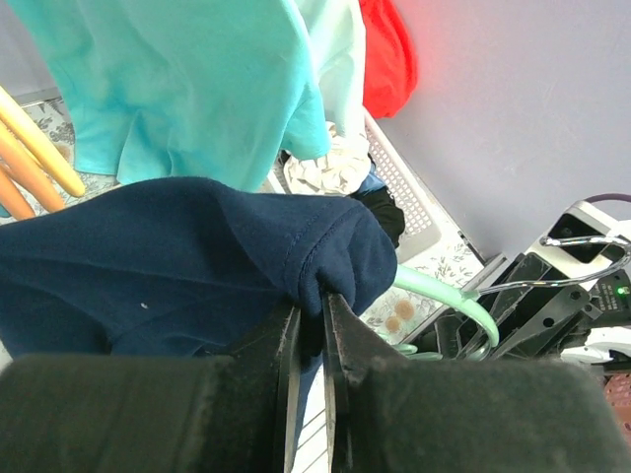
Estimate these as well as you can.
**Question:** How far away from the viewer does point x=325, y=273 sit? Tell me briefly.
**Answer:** The picture puts point x=325, y=273 at a depth of 12.5 cm.

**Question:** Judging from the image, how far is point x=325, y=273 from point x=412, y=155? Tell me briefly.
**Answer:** Point x=325, y=273 and point x=412, y=155 are 88.1 cm apart.

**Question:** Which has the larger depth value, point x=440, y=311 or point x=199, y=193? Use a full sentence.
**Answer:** Comparing point x=199, y=193 and point x=440, y=311, the more distant object is point x=440, y=311.

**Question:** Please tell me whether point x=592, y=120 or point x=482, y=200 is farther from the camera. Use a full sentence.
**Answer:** Between point x=592, y=120 and point x=482, y=200, the object deeper in the scene is point x=482, y=200.

